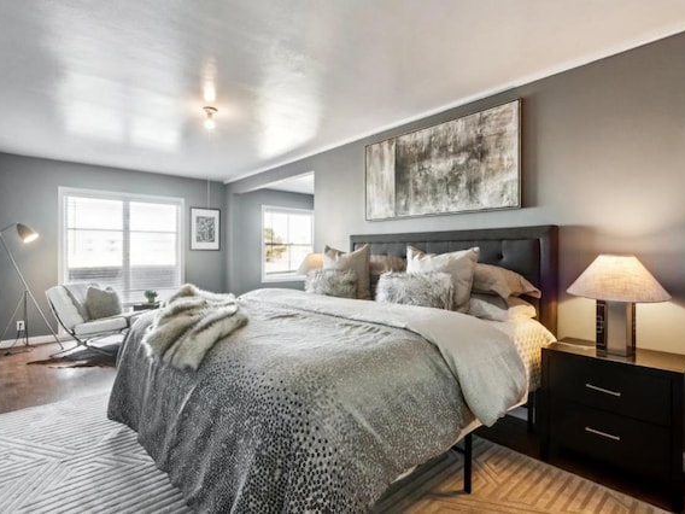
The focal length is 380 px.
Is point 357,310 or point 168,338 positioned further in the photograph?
point 357,310

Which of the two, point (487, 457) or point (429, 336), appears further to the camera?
point (487, 457)

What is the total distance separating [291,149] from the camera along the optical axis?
477 cm

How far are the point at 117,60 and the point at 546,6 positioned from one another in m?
2.64

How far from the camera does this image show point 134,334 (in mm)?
2578

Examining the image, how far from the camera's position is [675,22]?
7.23 ft

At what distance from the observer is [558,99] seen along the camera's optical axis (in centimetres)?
276

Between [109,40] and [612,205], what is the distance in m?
3.32

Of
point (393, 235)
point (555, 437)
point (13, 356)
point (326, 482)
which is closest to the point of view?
point (326, 482)

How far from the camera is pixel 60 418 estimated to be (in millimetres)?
2795

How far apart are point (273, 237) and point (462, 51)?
216 inches

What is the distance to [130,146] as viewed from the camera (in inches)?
181

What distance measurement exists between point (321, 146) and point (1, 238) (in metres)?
4.26

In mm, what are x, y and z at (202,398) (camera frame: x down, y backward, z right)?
(623, -1669, -618)

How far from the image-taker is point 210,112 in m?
3.45

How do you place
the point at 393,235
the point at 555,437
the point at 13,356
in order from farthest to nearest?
the point at 13,356 → the point at 393,235 → the point at 555,437

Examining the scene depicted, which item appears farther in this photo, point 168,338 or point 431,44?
point 431,44

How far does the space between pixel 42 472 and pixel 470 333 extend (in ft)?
8.10

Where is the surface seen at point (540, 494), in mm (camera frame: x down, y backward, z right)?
(1214, -1986, 1015)

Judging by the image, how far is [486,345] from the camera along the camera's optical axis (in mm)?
2019

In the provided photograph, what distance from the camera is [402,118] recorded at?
146 inches

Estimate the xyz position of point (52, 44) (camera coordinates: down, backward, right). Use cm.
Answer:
(-131, -233, -179)

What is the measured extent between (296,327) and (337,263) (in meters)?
1.47
